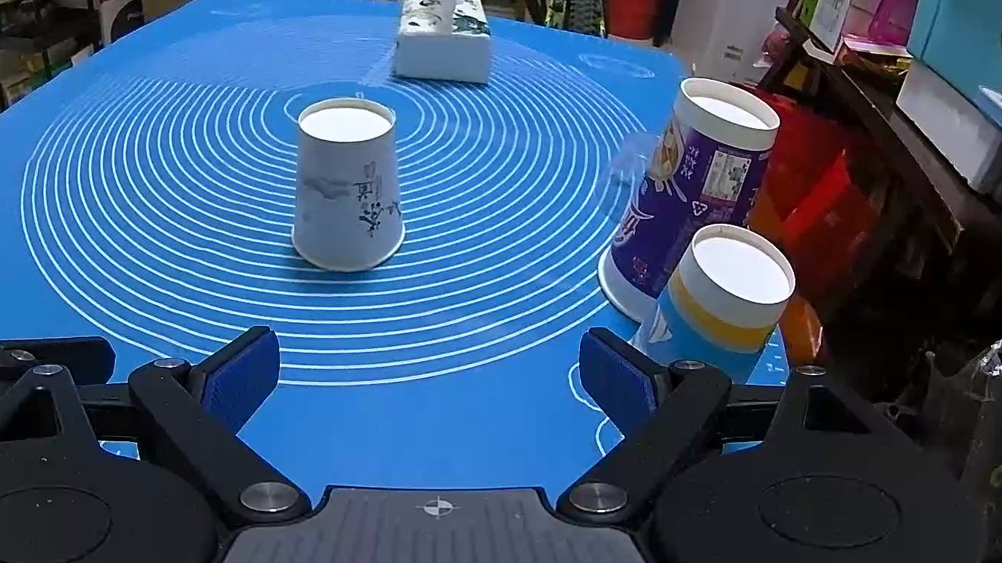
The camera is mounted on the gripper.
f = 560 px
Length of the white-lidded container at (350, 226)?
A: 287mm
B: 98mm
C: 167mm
B
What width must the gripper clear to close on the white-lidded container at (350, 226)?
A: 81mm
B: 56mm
B
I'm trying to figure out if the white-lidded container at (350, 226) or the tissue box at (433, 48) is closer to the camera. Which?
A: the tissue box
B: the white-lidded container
B
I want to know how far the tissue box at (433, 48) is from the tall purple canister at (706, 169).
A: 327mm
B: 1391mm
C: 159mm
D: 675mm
A
